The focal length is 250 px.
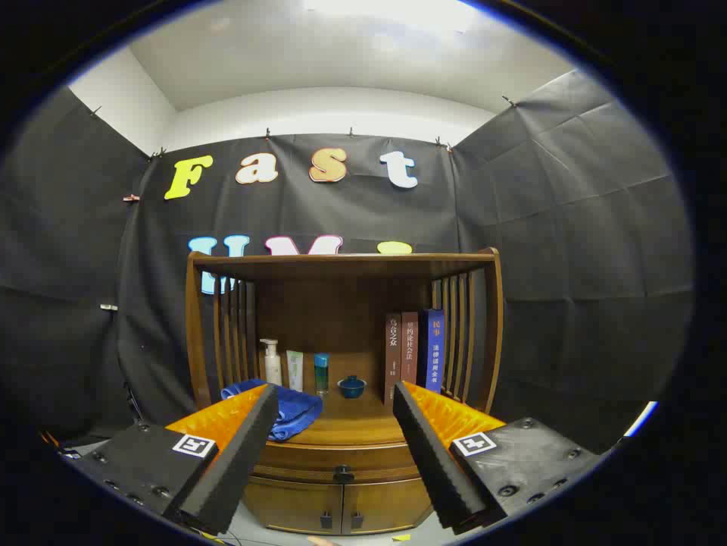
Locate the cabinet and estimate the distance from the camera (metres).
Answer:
[341,454], 0.305 metres

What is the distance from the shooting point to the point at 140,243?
3.132 ft

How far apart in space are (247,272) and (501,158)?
1.317 metres

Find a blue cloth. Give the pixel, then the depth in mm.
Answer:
(290,410), 380 mm

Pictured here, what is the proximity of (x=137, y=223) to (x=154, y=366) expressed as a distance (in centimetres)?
95.6

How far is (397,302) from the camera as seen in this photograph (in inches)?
28.13

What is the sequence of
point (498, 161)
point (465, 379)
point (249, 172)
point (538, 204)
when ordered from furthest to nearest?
1. point (249, 172)
2. point (498, 161)
3. point (538, 204)
4. point (465, 379)

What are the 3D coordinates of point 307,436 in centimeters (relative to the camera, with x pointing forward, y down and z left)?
(35.5, 34.6, 9.4)

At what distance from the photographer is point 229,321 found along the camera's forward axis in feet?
1.602

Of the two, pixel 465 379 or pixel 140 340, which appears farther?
pixel 140 340

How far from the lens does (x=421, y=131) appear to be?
153.6cm

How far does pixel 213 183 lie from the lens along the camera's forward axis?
1149mm

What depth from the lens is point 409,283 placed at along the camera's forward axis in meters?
0.727

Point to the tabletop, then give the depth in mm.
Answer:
(355, 424), 419 mm

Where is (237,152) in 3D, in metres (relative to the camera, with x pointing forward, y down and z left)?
(1.250, -0.899, 0.771)

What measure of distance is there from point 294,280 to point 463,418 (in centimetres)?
64.5

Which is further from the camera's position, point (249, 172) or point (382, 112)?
point (382, 112)

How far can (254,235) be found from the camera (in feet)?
3.646

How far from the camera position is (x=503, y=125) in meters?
0.962

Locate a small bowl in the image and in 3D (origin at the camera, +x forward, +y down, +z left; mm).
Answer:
[352, 386], at (556, 321, 21)

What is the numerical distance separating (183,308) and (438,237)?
1.339 meters
